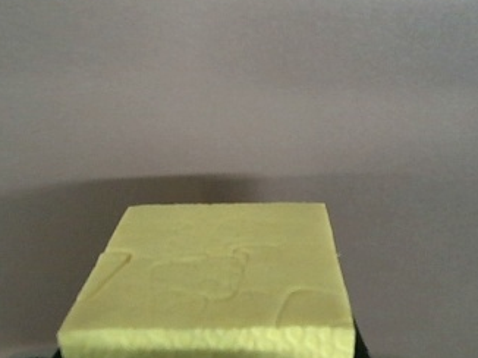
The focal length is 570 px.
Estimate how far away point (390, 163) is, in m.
0.215
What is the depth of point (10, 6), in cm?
18.3
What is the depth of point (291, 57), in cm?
19.9
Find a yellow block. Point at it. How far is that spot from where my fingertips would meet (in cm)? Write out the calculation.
Where the fingertips would meet: at (222, 340), depth ≈ 16.4 cm
Yellow block: at (206, 335), depth ≈ 11.0 cm
Ahead = object depth - fingertip depth = 11.0 - 16.4 = -5.4 cm
Right of the fingertips ≈ 0.0 cm
Down from the fingertips ≈ -2.2 cm
Total distance = sqrt(ahead^2 + right^2 + down^2) = sqrt((-5.4)^2 + 0.0^2 + (-2.2)^2) = 5.8 cm
